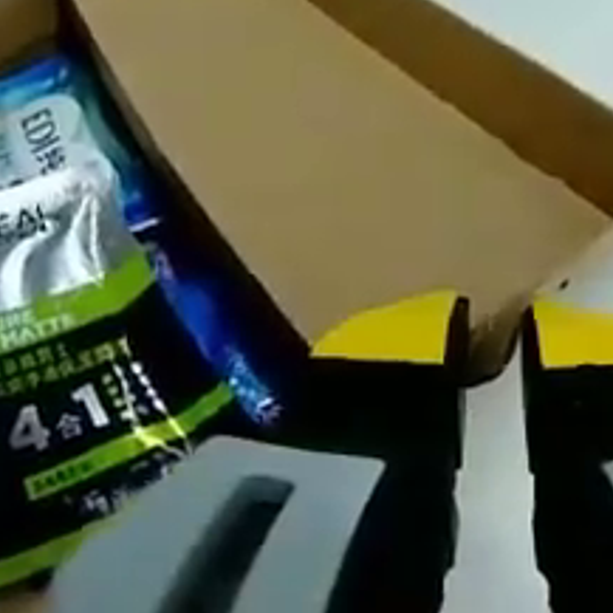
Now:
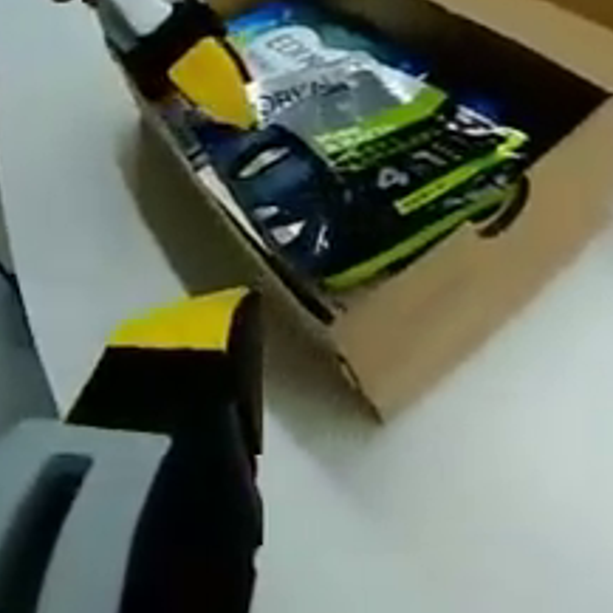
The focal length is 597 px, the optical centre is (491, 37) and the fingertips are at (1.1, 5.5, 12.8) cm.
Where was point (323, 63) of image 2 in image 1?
[57, 170]
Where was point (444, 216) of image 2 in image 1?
[81, 524]
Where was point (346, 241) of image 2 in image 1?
out of view
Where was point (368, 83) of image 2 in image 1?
[72, 228]
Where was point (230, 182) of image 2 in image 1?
out of view
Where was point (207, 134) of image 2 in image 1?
out of view
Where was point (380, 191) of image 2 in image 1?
[9, 453]
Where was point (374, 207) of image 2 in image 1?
[2, 477]
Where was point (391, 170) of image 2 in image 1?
[32, 417]
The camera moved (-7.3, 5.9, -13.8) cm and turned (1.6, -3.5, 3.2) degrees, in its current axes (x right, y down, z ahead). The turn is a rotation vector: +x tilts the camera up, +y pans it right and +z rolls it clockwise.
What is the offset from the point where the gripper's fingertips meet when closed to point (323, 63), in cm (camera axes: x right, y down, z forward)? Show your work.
In image 1: (57, 170)
Lens distortion: too large to triangulate
Depth ≈ 35.4 cm
Right of the camera ≈ -10.2 cm
Down from the camera ≈ 1.6 cm
Offset = (right, down, depth) - fingertips = (-10.2, 1.6, 35.4) - (1.1, 5.5, 12.8) = (-11.3, -3.9, 22.6) cm
Between the fingers? no
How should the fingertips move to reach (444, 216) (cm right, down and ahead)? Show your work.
In image 1: (81, 524)
Lens distortion: too large to triangulate
Depth ≈ 22.0 cm
Right of the camera ≈ -1.8 cm
Down from the camera ≈ 6.8 cm
Offset = (right, down, depth) - fingertips = (-1.8, 6.8, 22.0) - (1.1, 5.5, 12.8) = (-2.9, 1.3, 9.2) cm
Between the fingers? no
